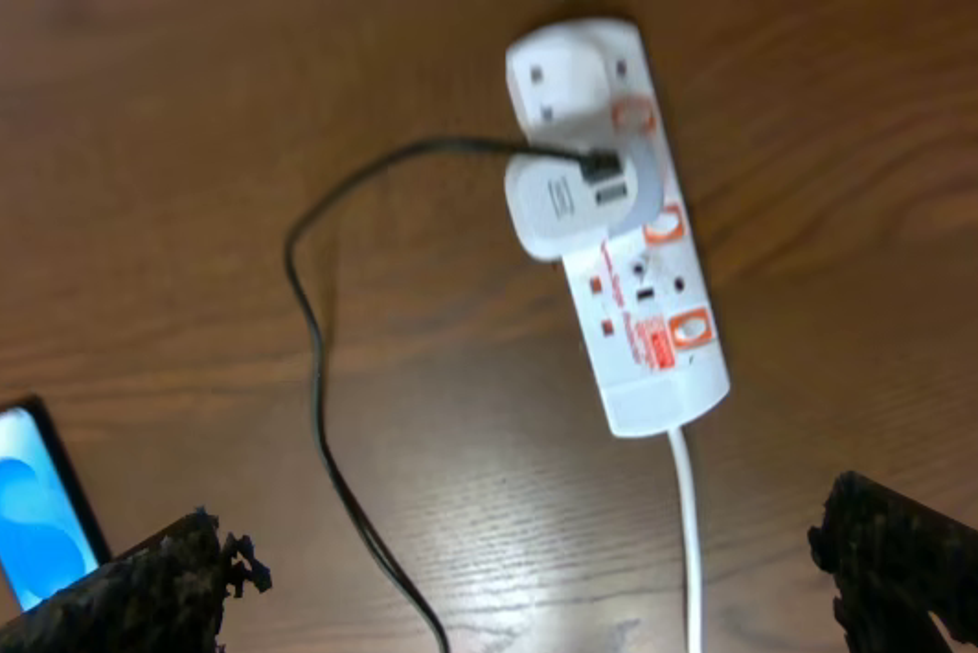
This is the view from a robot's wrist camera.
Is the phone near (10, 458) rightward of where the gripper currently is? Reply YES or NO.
NO
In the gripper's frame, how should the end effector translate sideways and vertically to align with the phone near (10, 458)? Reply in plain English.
To line the gripper up with the phone near (10, 458) in its own frame, it should move 12.5 inches left and 6.4 inches down.
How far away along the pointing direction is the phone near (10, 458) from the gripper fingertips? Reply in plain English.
Along where the gripper points, the separation between its tips and the phone near (10, 458) is 9.3 inches.
